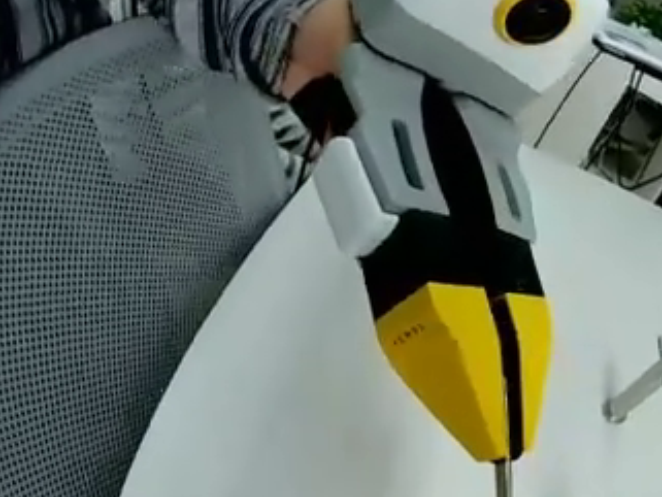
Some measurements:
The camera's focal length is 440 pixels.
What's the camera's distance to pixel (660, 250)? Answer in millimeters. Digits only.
367
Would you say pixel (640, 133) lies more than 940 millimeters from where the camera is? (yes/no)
yes
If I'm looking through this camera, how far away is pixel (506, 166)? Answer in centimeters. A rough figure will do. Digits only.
15
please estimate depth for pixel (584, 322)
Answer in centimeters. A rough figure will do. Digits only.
28
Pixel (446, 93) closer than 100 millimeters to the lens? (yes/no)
no
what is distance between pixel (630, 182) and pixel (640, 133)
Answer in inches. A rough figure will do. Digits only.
13
